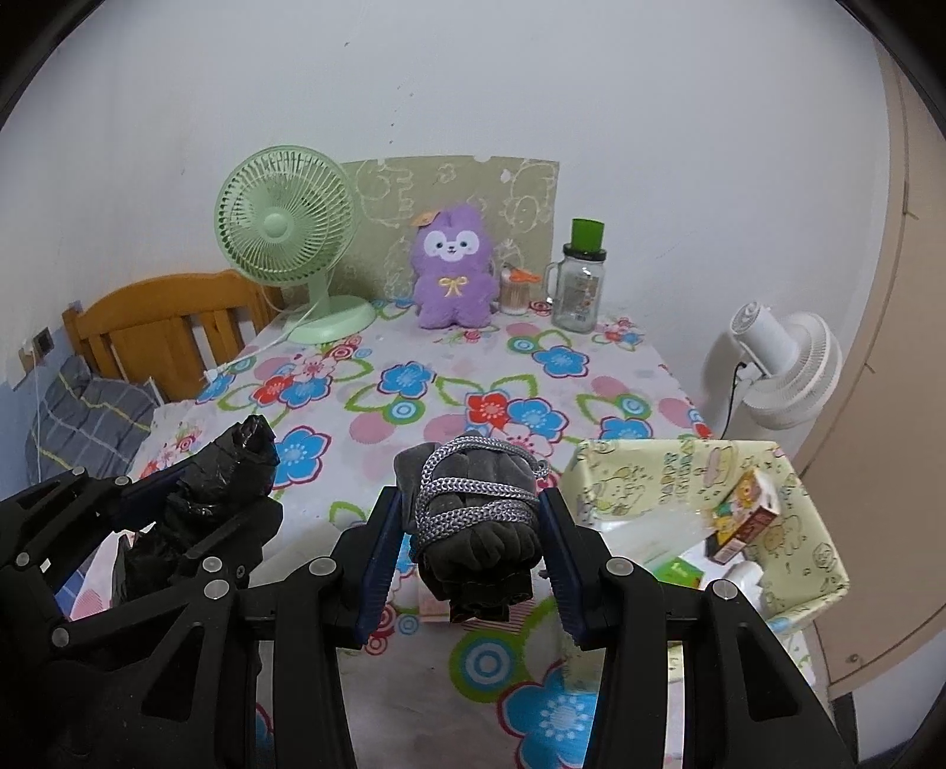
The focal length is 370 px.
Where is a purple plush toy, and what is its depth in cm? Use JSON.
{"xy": [454, 289], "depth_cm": 55.9}
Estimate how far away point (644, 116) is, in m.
0.459
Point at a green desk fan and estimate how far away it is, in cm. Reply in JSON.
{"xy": [284, 215], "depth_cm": 39.1}
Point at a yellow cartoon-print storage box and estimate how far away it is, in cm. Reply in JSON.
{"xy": [612, 479], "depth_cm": 25.1}
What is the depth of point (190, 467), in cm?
11.4
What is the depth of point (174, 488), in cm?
10.7
